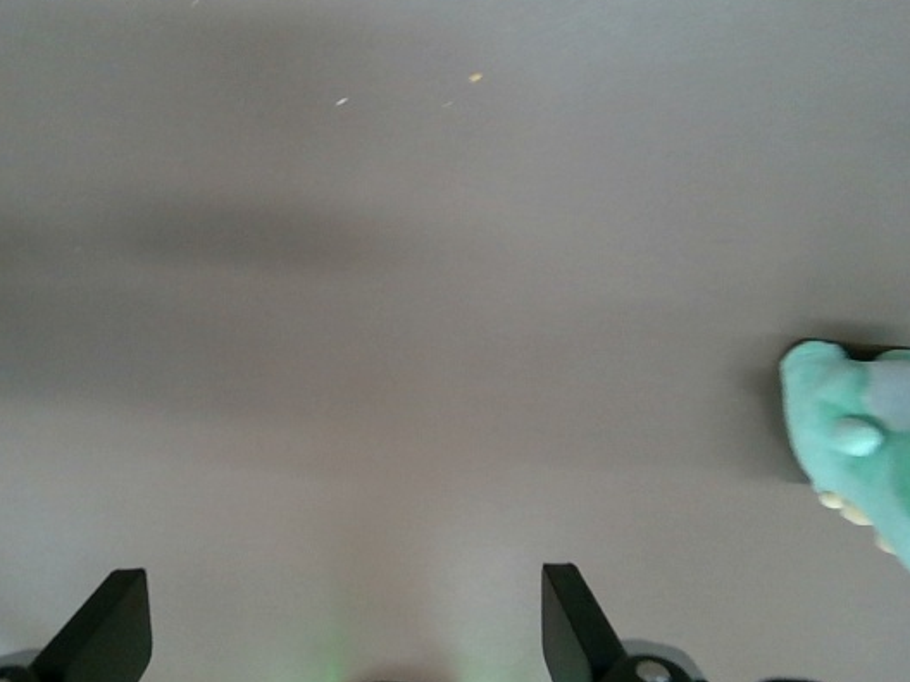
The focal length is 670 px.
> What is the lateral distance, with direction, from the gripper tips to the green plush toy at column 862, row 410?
Right 30.1 cm.
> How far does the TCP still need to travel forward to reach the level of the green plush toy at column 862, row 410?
23.6 cm.
